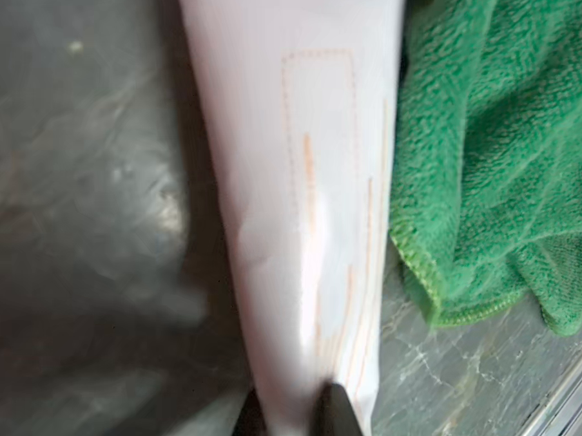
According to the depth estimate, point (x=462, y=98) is 85 mm from the camera.
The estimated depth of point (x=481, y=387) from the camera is 186 mm.
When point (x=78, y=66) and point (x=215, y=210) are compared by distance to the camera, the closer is point (x=78, y=66).
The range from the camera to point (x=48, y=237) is 74 mm.
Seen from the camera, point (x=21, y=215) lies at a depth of 70 mm.
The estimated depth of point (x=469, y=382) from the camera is 178 mm.
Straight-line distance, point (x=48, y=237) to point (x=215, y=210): 30 mm.
